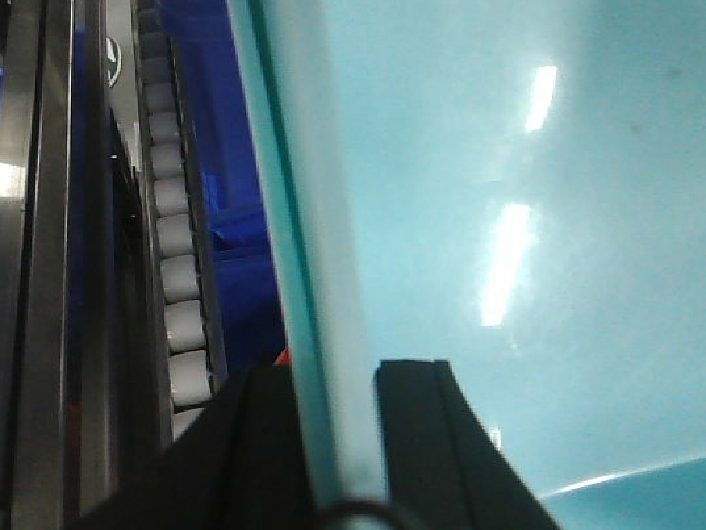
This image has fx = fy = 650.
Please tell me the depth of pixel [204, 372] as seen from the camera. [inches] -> Looks like 15 inches.
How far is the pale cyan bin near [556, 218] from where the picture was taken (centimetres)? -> Maybe 20 centimetres.
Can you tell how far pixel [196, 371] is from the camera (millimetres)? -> The camera is 394 millimetres from pixel [196, 371].
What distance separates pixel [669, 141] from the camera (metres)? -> Estimated at 0.21 metres.
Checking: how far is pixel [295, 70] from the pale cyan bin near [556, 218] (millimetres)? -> They're about 136 millimetres apart.
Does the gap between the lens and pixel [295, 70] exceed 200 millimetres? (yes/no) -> no
